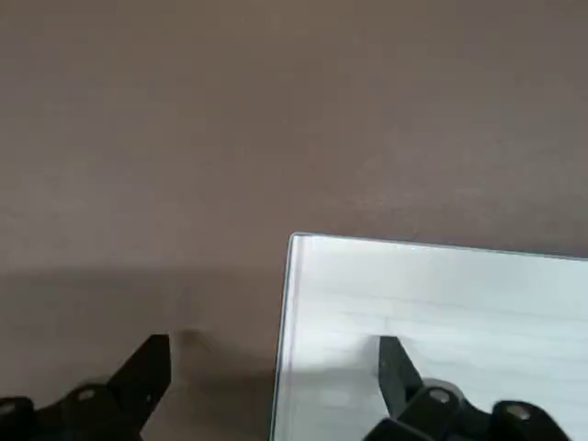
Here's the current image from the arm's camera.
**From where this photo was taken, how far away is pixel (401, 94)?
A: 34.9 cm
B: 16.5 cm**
B

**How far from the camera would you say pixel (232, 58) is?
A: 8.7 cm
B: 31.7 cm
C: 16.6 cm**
C

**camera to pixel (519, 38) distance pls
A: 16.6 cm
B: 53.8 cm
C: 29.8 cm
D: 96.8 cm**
A

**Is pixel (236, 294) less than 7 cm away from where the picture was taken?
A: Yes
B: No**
B

